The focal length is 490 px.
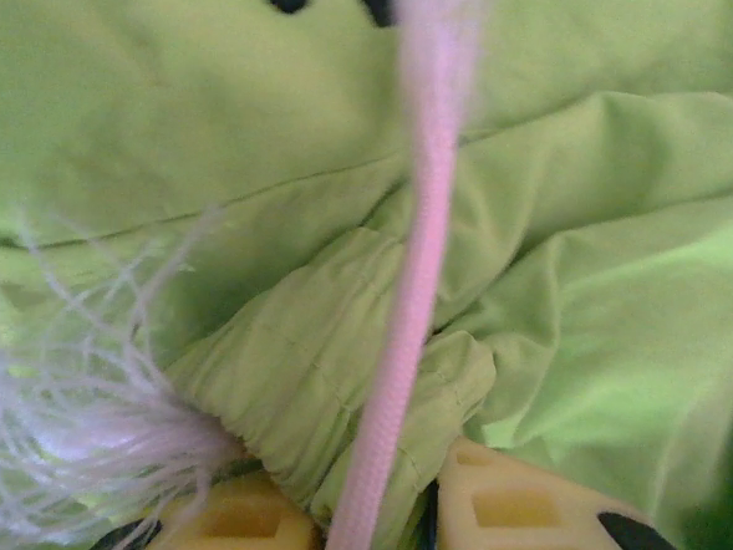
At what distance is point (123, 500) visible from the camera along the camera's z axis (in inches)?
3.26

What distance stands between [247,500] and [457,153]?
74 millimetres

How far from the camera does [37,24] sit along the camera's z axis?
76 mm

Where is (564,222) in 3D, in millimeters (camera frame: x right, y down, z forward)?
(46, -12, 113)

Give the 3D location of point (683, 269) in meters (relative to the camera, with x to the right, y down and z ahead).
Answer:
(0.079, -0.001, 0.120)

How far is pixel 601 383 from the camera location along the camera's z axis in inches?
4.48

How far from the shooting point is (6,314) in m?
0.08

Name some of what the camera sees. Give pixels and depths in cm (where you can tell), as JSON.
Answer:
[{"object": "frayed white tassel", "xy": [92, 405], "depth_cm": 8.4}, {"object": "pink cord", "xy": [408, 293]}]

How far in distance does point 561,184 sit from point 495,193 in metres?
0.02

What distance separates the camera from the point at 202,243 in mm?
88

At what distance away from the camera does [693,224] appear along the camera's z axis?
0.12 metres

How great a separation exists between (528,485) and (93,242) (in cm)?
7.9

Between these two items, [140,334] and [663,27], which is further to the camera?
[663,27]

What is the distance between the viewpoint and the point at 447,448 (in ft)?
0.25

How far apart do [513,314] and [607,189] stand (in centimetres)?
4.0

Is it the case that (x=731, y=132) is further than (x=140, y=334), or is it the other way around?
(x=731, y=132)

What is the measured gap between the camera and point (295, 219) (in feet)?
0.29
